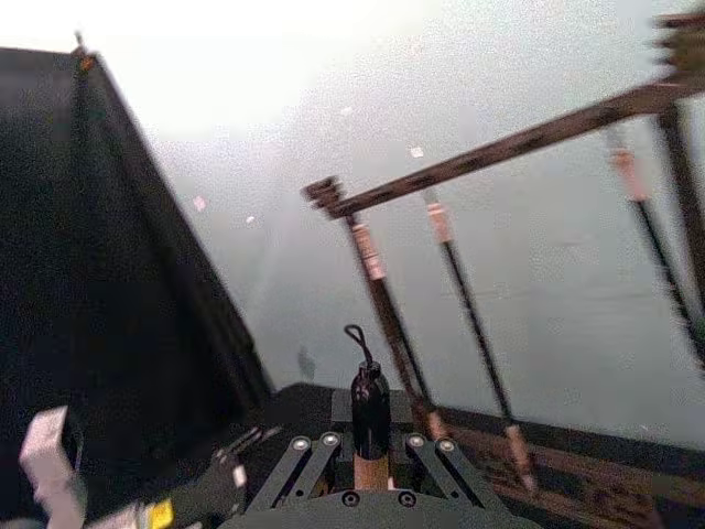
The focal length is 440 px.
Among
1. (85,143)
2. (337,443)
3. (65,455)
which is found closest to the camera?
(337,443)

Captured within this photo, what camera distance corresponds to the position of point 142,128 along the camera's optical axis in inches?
39.68

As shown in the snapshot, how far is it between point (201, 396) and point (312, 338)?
36.1 cm

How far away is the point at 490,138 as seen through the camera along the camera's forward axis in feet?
1.423

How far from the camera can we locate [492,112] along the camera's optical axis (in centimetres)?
42.2

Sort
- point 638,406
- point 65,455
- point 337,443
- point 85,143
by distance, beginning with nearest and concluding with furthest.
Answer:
1. point 337,443
2. point 65,455
3. point 638,406
4. point 85,143

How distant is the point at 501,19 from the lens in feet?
1.254

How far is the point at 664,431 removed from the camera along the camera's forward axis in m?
0.430

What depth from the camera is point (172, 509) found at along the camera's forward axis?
40.6cm

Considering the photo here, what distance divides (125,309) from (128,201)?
0.807ft

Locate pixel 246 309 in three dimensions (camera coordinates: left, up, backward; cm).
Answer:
(24.4, -10.4, -102.1)

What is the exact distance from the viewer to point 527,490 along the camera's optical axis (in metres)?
0.354

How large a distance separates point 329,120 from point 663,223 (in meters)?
0.397

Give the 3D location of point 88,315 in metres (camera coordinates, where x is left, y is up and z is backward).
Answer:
(0.545, -0.106, -0.898)

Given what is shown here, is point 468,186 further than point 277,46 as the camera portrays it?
No

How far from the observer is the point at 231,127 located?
749 millimetres

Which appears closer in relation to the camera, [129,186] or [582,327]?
[582,327]

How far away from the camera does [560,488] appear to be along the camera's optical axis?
0.347 metres

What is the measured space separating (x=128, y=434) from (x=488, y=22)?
0.982 m

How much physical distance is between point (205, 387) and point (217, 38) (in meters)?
0.752

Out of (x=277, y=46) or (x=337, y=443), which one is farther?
(x=277, y=46)

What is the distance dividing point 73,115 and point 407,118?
0.818 m

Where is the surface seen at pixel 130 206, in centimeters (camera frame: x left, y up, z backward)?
(50.1, 13.3, -98.6)
